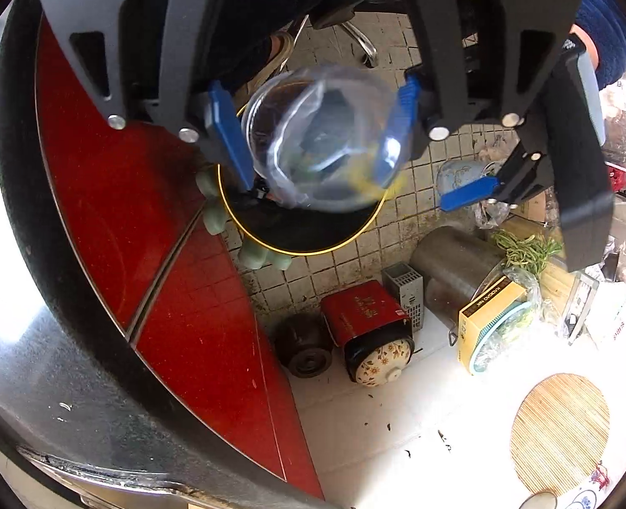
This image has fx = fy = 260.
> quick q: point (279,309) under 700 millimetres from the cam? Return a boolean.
False
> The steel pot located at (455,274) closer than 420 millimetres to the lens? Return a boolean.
False
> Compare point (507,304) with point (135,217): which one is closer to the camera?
Point (135,217).
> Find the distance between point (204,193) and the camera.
397 millimetres.
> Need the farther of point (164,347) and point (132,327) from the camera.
Point (164,347).
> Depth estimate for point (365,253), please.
992 millimetres.
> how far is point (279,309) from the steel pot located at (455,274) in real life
675 millimetres.
